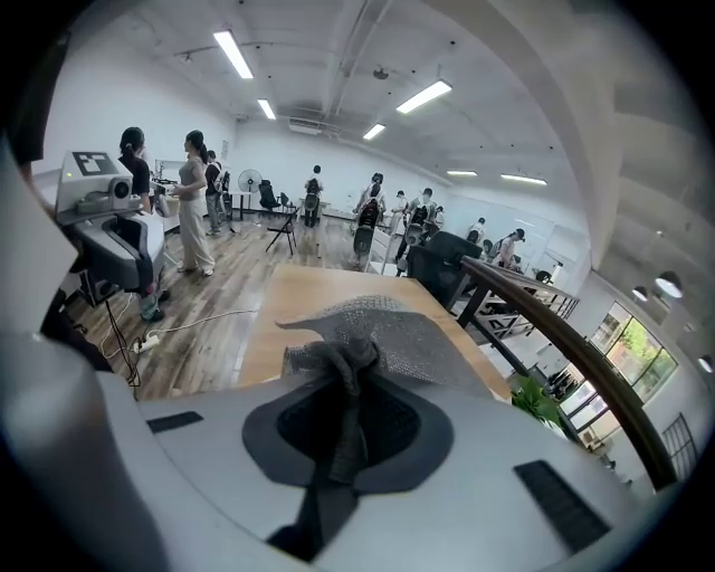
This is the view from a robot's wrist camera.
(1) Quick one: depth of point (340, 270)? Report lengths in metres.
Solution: approx. 0.863 metres
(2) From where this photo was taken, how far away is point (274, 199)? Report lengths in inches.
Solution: approx. 176.1 inches
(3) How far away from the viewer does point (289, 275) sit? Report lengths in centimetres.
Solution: approx. 71.5 centimetres
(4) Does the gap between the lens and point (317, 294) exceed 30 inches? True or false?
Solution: false
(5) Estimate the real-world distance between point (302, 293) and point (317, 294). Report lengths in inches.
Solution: approx. 2.4 inches
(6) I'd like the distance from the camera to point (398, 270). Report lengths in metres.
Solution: approx. 1.538 metres
